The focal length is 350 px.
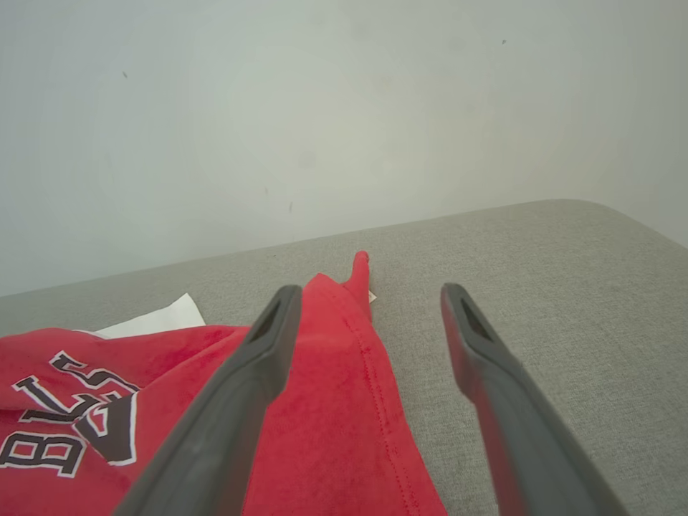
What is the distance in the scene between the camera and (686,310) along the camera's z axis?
0.722 ft

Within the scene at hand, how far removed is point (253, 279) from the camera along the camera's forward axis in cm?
38.3

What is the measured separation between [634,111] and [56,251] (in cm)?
99.2

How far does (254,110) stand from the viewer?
1.751ft

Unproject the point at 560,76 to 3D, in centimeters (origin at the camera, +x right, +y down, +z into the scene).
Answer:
(32.3, -27.3, 48.8)

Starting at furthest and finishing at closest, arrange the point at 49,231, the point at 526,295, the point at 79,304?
the point at 49,231 > the point at 79,304 > the point at 526,295

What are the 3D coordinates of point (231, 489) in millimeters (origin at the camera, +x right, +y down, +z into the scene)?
(-20, 42, 65)

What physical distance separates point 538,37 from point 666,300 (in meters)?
0.421

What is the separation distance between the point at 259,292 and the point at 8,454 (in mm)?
201

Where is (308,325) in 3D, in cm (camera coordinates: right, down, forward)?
(-2.3, 4.4, 23.8)

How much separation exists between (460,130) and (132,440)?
0.537 meters

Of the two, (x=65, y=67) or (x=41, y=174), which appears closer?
(x=65, y=67)

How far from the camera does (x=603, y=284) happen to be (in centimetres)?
26.1

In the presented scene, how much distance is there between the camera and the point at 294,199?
1.956 ft

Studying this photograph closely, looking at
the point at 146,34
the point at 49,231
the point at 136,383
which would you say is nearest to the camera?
the point at 136,383

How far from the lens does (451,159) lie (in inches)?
21.82

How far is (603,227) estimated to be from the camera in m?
0.347

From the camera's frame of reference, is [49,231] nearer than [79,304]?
No

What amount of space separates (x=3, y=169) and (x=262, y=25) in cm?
47.0

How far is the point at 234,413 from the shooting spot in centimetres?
7.2

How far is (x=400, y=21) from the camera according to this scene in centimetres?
47.1

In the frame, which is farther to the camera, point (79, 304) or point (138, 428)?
point (79, 304)

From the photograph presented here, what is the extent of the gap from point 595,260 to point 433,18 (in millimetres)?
389
